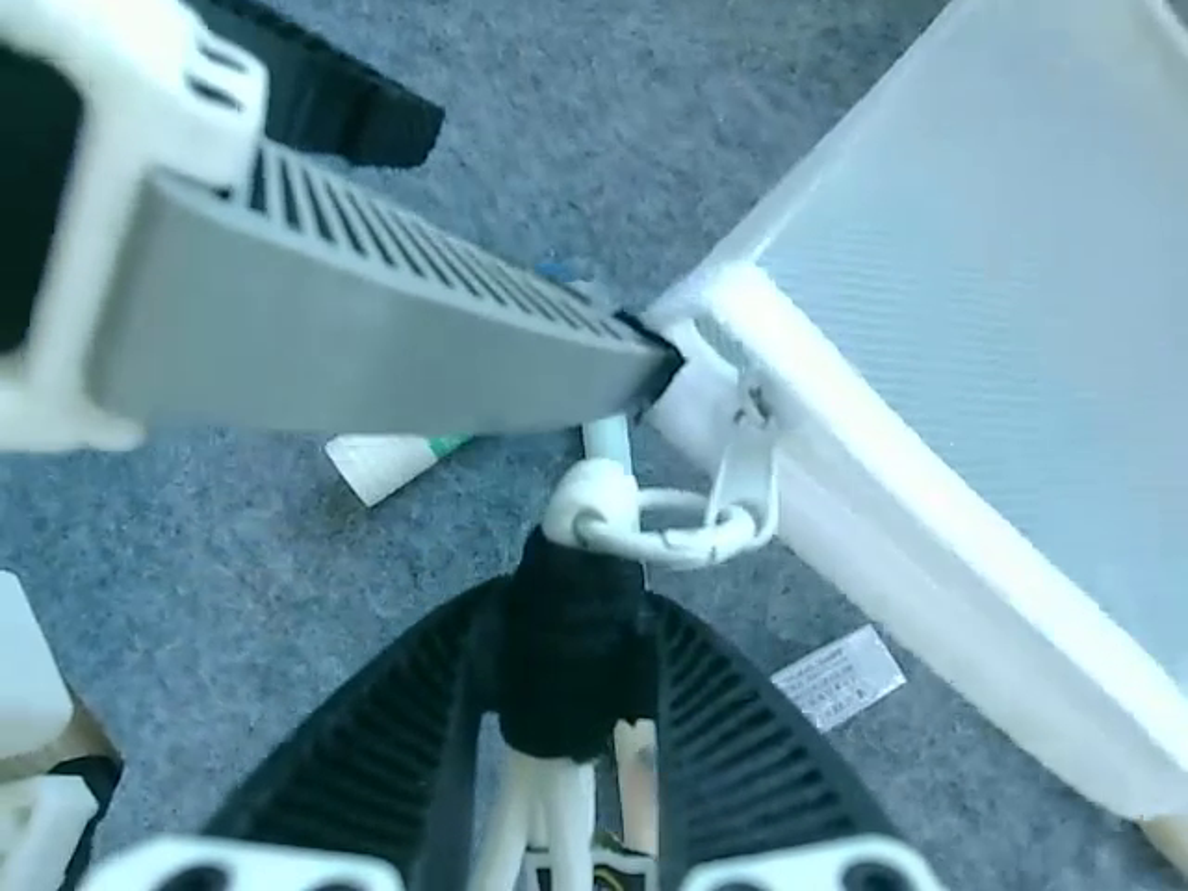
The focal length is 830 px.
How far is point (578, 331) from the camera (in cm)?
10.7
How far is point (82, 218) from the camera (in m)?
0.068
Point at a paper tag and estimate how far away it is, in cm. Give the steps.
Position in the image: (836, 678)
Endpoints: (820, 649), (859, 711)
Apparent size = sqrt((859 - 820)^2 + (711 - 649)^2) = 73 px
Real size: about 1.6 cm
Depth = focal length * real size / apparent size = 830 * 1.6 / 73 = 18.2 cm
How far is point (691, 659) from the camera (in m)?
0.108
